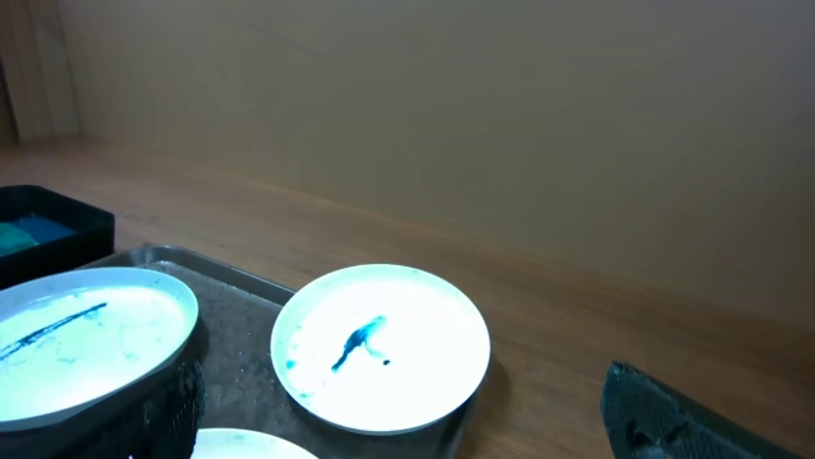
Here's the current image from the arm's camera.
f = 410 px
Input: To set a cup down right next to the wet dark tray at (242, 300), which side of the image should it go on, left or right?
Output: left
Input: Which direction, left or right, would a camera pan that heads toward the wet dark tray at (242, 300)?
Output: left
